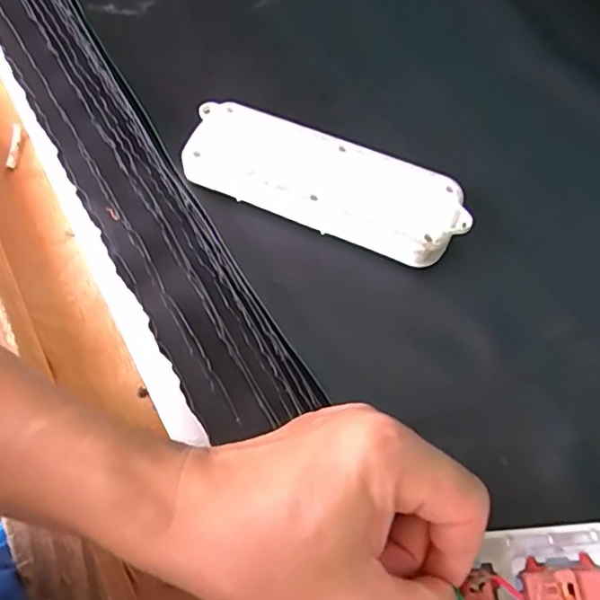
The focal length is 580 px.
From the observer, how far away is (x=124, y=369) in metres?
0.38

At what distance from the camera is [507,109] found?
0.39 metres

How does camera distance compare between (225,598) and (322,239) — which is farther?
(322,239)

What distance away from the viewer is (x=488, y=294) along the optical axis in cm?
31.3

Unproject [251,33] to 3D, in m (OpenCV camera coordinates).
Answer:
(-0.034, -0.188, 0.411)

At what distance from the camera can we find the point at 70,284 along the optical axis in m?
0.41

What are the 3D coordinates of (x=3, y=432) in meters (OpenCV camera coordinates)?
(-0.105, 0.047, 0.205)

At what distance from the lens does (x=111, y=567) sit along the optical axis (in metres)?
0.31

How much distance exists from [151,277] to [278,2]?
231mm

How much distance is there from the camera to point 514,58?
1.345 ft

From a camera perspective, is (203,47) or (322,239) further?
(203,47)

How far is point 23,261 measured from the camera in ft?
1.37

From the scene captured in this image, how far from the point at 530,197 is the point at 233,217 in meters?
0.18

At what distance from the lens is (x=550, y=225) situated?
34.3 centimetres

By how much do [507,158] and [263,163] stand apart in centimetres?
16.0

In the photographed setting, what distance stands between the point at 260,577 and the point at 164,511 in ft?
0.12

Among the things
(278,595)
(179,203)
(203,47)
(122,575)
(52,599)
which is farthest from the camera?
(203,47)

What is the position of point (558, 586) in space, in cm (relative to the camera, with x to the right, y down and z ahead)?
(9.5, 10.6, 21.5)

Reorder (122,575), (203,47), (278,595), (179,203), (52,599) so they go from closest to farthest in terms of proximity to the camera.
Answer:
1. (278,595)
2. (52,599)
3. (122,575)
4. (179,203)
5. (203,47)

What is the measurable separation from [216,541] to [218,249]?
182mm

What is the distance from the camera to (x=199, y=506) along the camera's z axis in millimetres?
192

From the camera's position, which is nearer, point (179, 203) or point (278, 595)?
point (278, 595)

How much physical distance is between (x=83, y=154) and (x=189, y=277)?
0.12 m
